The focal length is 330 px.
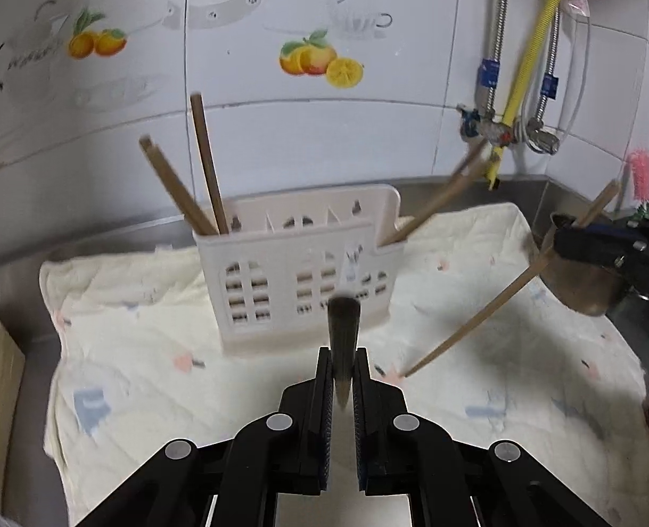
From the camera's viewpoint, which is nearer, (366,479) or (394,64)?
(366,479)

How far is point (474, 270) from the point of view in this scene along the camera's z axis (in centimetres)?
46.1

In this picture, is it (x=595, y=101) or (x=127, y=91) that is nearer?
(x=127, y=91)

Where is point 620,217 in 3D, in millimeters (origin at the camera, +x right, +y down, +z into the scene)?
(563, -96, 431)

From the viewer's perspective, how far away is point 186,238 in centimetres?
33.7

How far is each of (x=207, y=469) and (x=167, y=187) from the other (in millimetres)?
173

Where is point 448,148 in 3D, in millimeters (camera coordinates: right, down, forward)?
(182, -173, 444)

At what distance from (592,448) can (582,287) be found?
0.24 meters

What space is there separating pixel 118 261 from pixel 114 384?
0.13 meters

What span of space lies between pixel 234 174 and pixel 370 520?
36.5 cm

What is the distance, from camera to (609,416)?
0.23 metres

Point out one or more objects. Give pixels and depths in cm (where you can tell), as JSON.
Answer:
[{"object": "steel table", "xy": [28, 304]}, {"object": "pale cloth", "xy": [526, 410], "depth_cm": 26.3}]

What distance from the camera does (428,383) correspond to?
0.30 metres

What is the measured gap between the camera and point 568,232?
13.4cm

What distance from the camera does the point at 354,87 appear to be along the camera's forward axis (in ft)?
1.13

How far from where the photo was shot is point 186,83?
10.86 inches

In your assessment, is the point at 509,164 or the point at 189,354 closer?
the point at 189,354

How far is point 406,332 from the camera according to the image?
35.7 cm
